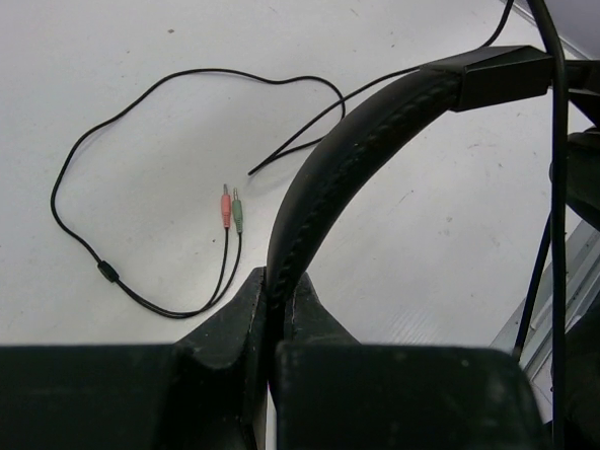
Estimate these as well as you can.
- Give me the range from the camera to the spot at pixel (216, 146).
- Roughly 41.2 centimetres
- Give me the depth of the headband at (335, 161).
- Roughly 10.1 centimetres
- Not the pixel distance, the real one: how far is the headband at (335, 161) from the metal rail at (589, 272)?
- Roughly 43.4 centimetres
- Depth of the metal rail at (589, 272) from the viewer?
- Roughly 41.3 centimetres
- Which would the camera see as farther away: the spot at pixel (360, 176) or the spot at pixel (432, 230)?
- The spot at pixel (432, 230)
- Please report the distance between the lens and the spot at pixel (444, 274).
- Roughly 39.4 centimetres
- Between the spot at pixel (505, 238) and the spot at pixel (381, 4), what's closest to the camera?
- The spot at pixel (505, 238)
